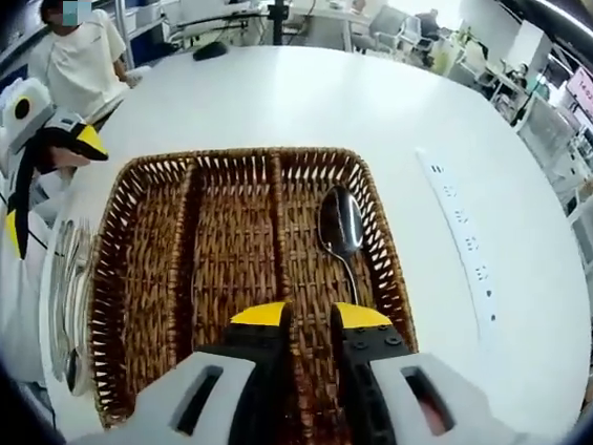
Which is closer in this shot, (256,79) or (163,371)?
(163,371)

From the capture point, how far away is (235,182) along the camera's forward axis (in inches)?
7.04

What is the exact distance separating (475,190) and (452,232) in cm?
8.7

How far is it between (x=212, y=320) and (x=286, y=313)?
64 millimetres

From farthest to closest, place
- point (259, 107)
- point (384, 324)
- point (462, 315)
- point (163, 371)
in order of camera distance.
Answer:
1. point (259, 107)
2. point (462, 315)
3. point (163, 371)
4. point (384, 324)

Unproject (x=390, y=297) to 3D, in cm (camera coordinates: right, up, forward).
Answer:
(6.2, -5.1, 13.3)

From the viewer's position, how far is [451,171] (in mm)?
210

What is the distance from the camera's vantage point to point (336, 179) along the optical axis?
18.5 cm

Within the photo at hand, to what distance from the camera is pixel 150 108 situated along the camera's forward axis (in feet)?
0.73

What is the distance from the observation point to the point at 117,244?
0.461 ft

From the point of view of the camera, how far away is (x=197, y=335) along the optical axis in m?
0.13

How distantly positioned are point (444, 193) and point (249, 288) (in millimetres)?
208

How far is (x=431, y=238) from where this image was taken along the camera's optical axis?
0.17 meters

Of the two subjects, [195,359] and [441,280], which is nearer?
[195,359]

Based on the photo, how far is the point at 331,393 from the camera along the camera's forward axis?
4.63 inches

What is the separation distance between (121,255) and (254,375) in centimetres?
15.6

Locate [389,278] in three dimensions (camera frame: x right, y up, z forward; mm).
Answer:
(62, -38, 137)

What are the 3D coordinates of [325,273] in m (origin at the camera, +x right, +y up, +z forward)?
(0.021, -0.036, 0.154)

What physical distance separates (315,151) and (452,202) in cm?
15.8

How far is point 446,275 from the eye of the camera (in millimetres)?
163

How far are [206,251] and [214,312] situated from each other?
0.04 metres

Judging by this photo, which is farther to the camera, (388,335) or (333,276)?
(333,276)

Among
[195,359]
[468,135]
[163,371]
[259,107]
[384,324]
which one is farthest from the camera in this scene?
[468,135]
